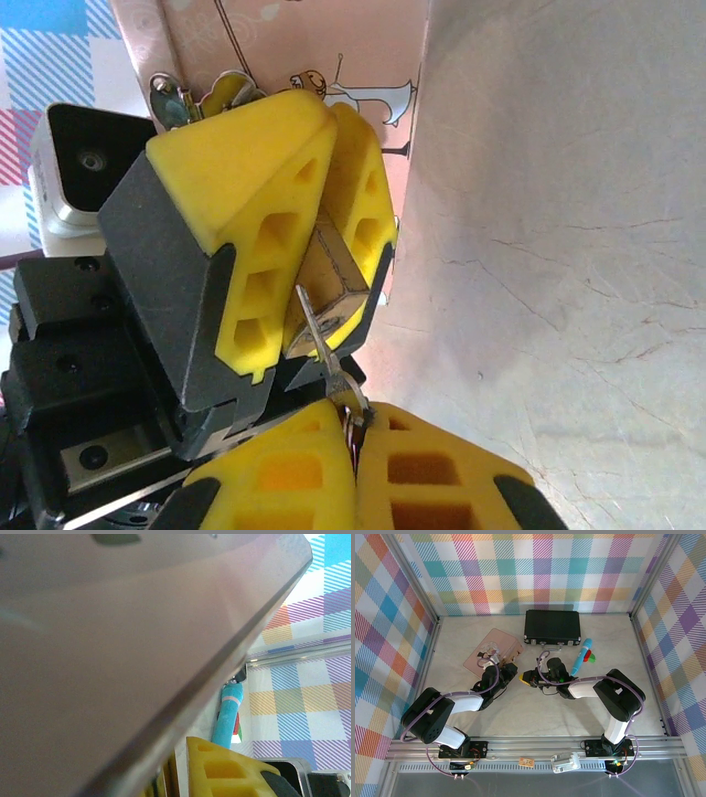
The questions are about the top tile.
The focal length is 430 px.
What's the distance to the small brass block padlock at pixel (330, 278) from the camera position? 9.6 centimetres
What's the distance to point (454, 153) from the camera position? 23.9 centimetres
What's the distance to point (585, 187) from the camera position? 15.9 centimetres
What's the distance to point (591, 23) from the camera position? 15.3 centimetres
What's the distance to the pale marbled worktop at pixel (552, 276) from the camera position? 17.7 centimetres
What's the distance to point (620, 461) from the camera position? 15.2 centimetres
